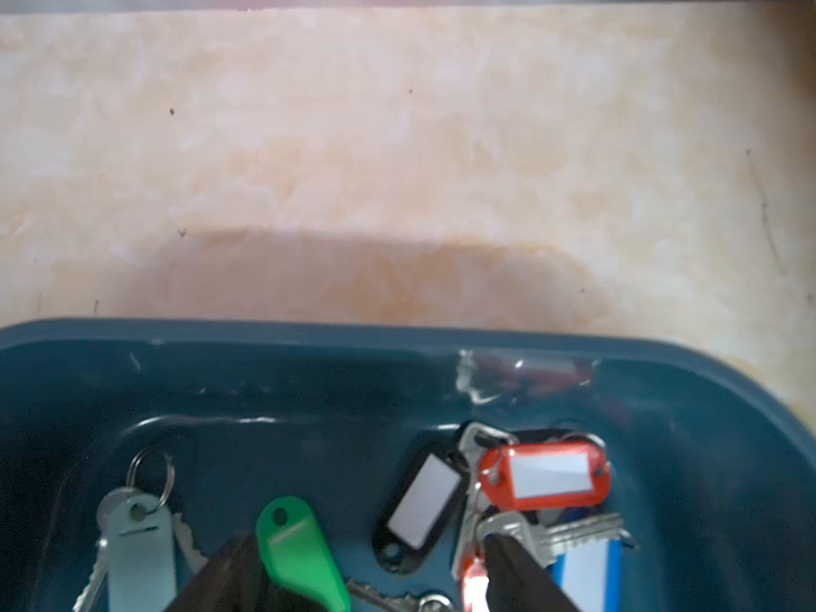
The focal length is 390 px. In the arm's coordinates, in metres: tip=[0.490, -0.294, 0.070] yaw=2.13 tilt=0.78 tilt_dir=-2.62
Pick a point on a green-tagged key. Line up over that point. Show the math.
Green-tagged key: pixel (295, 553)
Spot straight below the gripper: (362, 527)
Error right in the image ≈ -0.025 m
Error up in the image ≈ -0.008 m
Image right, in the arm's axes = (cos(yaw), sin(yaw)) = (cos(2.13), sin(2.13)) = (-0.531, 0.848)
Image up, in the arm's axes = (-sin(yaw), cos(yaw)) = (-0.848, -0.531)
Move = error right × image right + error up × image up = -0.025 × (-0.531, 0.848) + (-0.008) × (-0.848, -0.531) = (0.020, -0.017) m
New position = tip + move = (0.490, -0.294) + (0.020, -0.017) = (0.510, -0.311) m
Length of the move = √(0.020² + (-0.017)²) = 0.026 m
Already lined up (within 0.02 m)? 0.026 ≥ 0.02, so no
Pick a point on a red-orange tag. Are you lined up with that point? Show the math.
Red-orange tag: pixel (531, 475)
Spot straight below the gripper: (362, 527)
Error right in the image ≈ 0.064 m
Error up in the image ≈ 0.017 m
Image right, in the arm's axes = (cos(yaw), sin(yaw)) = (cos(2.13), sin(2.13)) = (-0.531, 0.848)
Image up, in the arm's axes = (-sin(yaw), cos(yaw)) = (-0.848, -0.531)
Move = error right × image right + error up × image up = 0.064 × (-0.531, 0.848) + 0.017 × (-0.848, -0.531) = (-0.048, 0.045) m
New position = tip + move = (0.490, -0.294) + (-0.048, 0.045) = (0.442, -0.249) m
Length of the move = √((-0.048)² + 0.045²) = 0.066 m
Lined up (within 0.02 m)? 0.066 ≥ 0.02, so no
